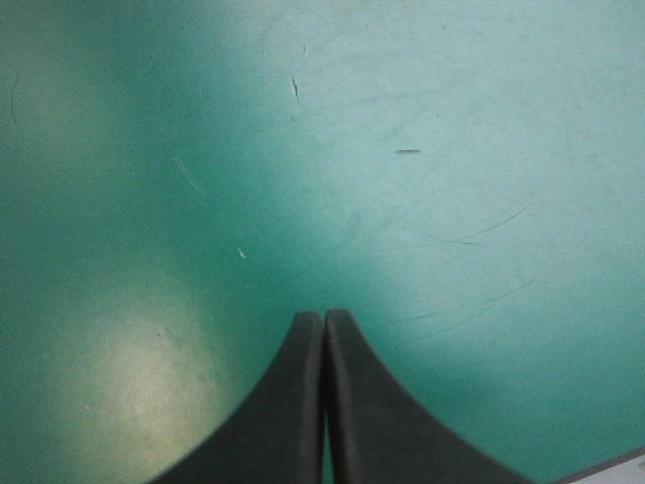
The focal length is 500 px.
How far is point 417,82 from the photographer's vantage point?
192 millimetres

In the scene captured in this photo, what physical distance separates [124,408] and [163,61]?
134mm

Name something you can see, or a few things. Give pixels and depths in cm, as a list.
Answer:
- bare teal-green cover (455, 151): 18.8 cm

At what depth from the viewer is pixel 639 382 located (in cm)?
17.3

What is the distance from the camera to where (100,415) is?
184 mm

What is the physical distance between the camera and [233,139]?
194mm

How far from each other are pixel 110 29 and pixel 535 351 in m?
0.20

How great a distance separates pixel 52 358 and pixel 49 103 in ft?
0.33

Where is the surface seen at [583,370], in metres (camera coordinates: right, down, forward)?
(0.092, 0.053, 0.175)

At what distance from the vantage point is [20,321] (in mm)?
190

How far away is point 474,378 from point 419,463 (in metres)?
0.13

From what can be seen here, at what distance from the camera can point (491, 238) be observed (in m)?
0.18

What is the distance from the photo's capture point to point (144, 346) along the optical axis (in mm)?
186

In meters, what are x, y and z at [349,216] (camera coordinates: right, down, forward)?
(0.012, 0.000, 0.187)

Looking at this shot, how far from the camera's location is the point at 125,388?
185 millimetres
